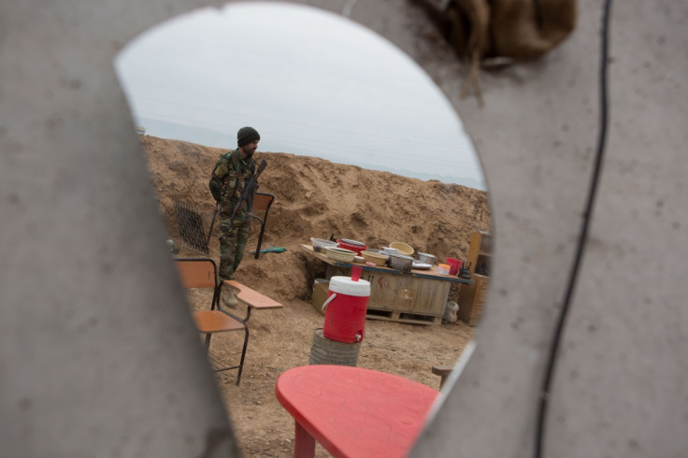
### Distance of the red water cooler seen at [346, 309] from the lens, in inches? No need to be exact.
Along the camera's viewing axis, the red water cooler seen at [346, 309] is 192 inches out.

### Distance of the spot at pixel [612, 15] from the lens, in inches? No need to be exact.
Along the camera's viewing axis, the spot at pixel [612, 15] is 103 inches out.

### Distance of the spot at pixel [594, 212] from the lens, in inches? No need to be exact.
Along the camera's viewing axis, the spot at pixel [594, 212] is 103 inches out.

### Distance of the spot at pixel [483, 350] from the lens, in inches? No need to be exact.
Along the camera's viewing axis, the spot at pixel [483, 350] is 103 inches out.

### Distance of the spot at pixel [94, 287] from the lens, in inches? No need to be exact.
Along the camera's viewing axis, the spot at pixel [94, 287] is 97 inches out.

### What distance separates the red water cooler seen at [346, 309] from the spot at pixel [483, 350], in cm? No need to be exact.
From the red water cooler seen at [346, 309] to the spot at pixel [483, 350] it is 231 centimeters.

